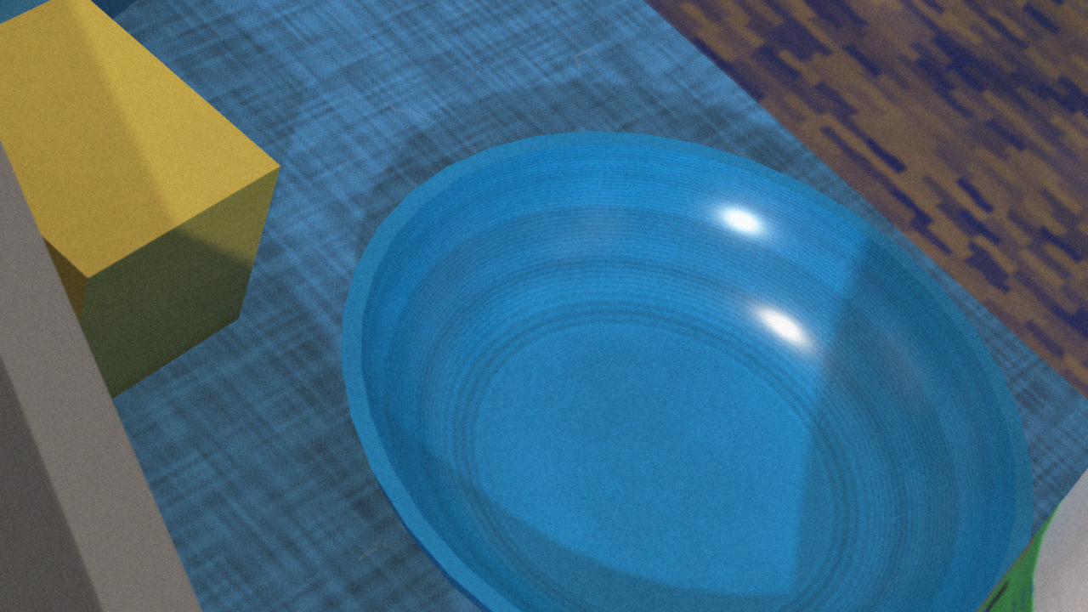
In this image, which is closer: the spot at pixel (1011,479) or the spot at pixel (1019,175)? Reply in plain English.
The spot at pixel (1011,479) sits closer.
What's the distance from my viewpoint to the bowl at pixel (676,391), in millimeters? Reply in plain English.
Depth: 370 mm.
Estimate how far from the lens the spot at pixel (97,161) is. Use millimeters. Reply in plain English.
Maybe 323 mm.
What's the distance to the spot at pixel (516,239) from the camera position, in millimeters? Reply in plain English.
I'd say 371 mm.
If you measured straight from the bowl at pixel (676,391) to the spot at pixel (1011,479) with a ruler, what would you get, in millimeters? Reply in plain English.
Close to 57 mm.
